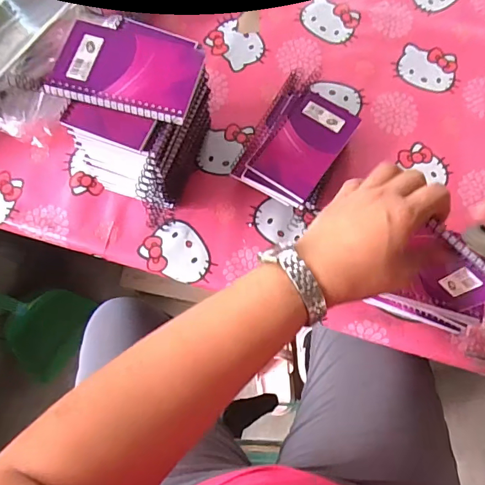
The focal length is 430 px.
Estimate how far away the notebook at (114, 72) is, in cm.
40.7
